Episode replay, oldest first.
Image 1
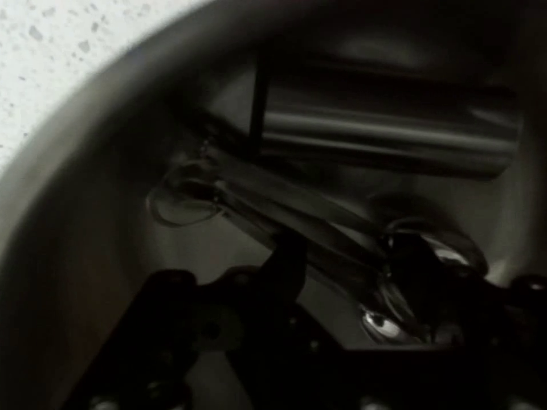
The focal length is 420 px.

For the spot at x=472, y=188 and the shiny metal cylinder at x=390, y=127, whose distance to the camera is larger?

spot at x=472, y=188

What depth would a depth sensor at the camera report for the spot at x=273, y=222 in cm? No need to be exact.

17

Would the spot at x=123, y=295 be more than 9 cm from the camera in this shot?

yes

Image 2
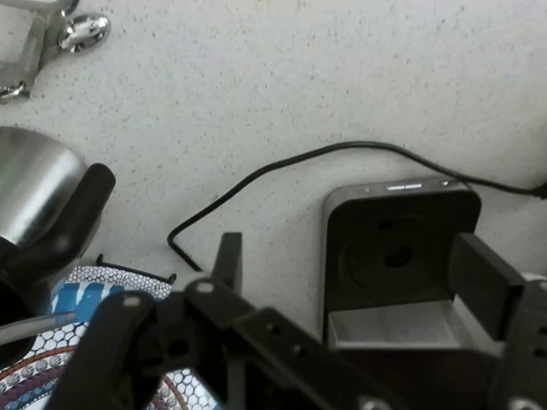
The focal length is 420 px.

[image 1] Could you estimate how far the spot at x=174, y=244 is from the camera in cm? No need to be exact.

18

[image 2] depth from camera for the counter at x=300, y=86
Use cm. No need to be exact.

40

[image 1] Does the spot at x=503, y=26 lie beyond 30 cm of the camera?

no

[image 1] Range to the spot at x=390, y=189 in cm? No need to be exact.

17

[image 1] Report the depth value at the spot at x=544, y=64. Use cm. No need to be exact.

15

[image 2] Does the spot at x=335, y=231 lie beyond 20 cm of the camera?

yes

